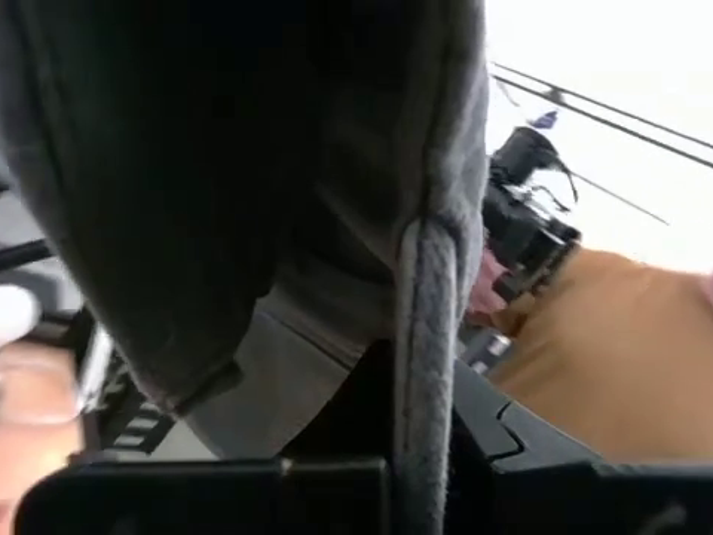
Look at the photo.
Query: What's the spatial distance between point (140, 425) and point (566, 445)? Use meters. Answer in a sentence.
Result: The direct distance between point (140, 425) and point (566, 445) works out to 0.891 m.
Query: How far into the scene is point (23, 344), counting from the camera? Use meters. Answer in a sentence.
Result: The camera sees point (23, 344) at a depth of 0.654 m.
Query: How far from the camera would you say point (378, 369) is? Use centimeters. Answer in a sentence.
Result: Looking through the camera, point (378, 369) is about 8.8 cm away.
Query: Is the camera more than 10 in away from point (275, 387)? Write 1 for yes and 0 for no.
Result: 0
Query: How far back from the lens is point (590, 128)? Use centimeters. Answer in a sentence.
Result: In camera coordinates, point (590, 128) has a depth of 321.4 cm.
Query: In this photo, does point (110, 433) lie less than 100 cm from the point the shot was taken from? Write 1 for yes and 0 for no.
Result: 1
